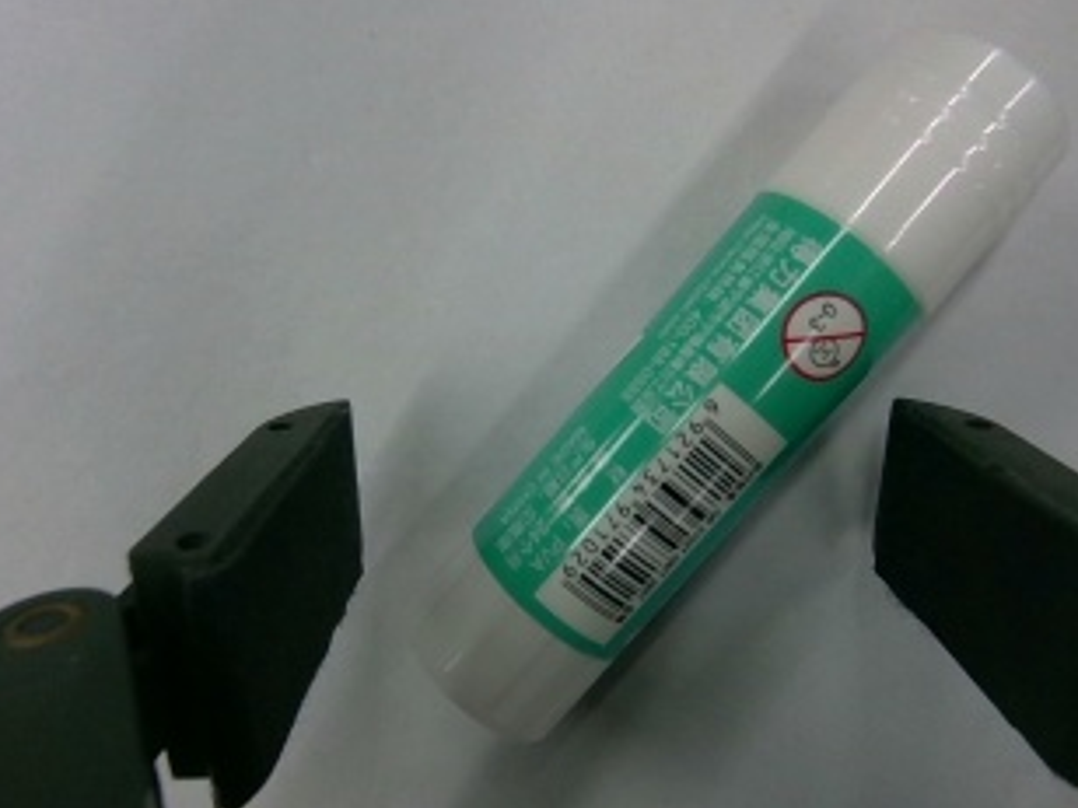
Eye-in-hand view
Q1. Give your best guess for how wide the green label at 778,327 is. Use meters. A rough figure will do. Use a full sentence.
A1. The span of the green label at 778,327 from edge to edge is 0.02 meters.

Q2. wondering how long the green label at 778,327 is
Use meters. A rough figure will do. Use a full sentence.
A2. In the real world, the longest dimension of the green label at 778,327 is about 0.06 meters.

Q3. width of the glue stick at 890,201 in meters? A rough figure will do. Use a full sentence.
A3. From the image, the width of the glue stick at 890,201 is estimated at 0.02 meters.

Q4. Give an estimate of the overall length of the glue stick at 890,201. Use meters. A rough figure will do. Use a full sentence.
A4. Measured along its longest side, the glue stick at 890,201 is about 0.10 meters.

